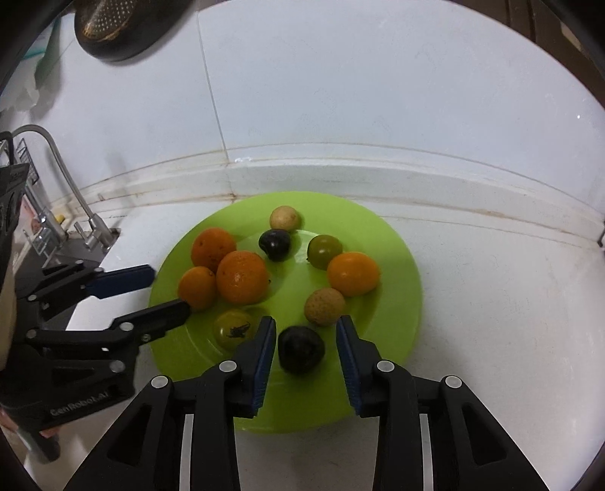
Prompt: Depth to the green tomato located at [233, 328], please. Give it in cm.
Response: 13.3

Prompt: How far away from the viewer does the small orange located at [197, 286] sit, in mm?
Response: 153

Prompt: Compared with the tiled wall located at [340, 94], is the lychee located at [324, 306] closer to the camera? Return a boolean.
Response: True

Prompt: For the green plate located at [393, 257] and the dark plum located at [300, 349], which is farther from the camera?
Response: green plate

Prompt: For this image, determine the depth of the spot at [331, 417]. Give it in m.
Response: 0.103

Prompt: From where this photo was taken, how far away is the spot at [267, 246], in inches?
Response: 7.3

